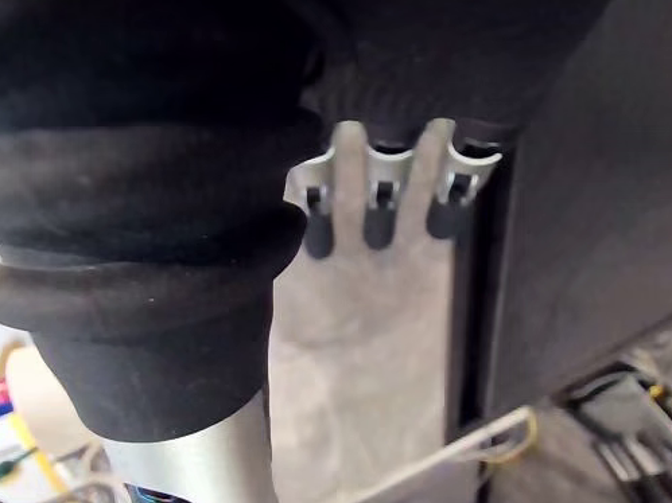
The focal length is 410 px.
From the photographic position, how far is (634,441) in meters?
0.743

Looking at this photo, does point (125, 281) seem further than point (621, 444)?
No

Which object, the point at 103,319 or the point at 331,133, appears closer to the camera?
the point at 103,319

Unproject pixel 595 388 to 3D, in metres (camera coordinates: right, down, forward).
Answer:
(0.539, 0.282, 0.801)

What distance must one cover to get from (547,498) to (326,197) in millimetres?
1298

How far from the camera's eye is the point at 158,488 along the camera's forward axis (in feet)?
0.209

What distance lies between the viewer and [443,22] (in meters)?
0.065

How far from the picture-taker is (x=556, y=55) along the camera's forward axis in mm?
75

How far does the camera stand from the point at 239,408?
6.5cm

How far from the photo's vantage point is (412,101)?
84 millimetres

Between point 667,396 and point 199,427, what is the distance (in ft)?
3.067

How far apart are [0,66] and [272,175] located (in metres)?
0.030

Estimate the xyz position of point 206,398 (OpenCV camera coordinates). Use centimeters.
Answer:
(-2.0, 2.3, 6.1)

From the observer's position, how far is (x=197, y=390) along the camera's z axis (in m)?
0.060

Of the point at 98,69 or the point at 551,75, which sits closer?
the point at 98,69

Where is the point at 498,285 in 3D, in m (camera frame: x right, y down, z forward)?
(0.110, 0.023, 0.269)

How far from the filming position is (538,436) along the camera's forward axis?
1.029m

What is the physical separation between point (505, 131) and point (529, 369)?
0.279 metres

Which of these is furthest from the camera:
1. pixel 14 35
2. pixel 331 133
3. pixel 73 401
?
pixel 331 133

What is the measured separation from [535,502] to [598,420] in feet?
1.579

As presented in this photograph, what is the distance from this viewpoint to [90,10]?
0.039 meters

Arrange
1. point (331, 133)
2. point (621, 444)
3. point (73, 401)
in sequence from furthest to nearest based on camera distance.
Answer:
point (621, 444) > point (331, 133) > point (73, 401)
